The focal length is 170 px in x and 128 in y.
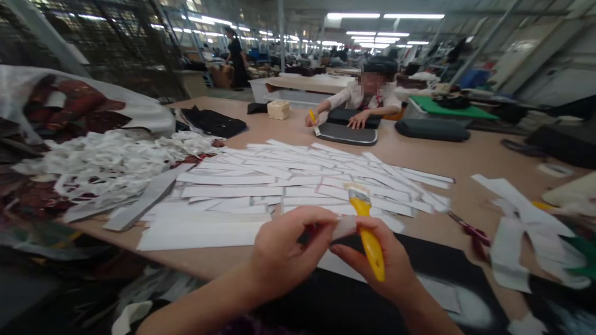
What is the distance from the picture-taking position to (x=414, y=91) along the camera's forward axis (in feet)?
6.30

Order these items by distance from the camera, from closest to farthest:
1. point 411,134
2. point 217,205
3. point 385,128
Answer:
point 217,205 → point 411,134 → point 385,128

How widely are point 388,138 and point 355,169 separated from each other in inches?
16.36

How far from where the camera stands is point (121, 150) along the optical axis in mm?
472

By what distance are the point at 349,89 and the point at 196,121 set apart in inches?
35.84

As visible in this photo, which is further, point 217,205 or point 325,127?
point 325,127

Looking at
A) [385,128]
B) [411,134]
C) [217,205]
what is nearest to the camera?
[217,205]

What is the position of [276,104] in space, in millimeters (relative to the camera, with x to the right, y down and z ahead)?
(-123, -484, 962)

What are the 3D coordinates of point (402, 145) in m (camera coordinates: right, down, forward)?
(0.497, -0.142, 0.764)

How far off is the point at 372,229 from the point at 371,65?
1134 millimetres

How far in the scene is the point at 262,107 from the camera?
1.16 metres

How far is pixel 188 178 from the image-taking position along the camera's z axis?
500mm

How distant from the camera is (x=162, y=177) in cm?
50.6

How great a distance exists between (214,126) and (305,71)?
2568 millimetres

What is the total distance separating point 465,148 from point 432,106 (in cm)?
110.5

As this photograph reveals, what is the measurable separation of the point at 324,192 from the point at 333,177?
3.13 inches

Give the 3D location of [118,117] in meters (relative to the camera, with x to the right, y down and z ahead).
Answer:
(-0.545, -0.204, 0.531)

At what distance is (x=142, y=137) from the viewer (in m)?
0.55

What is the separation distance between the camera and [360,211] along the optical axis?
219 mm

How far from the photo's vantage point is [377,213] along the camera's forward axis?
445 mm

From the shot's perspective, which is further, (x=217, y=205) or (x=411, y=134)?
(x=411, y=134)

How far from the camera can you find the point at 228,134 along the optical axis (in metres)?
0.83
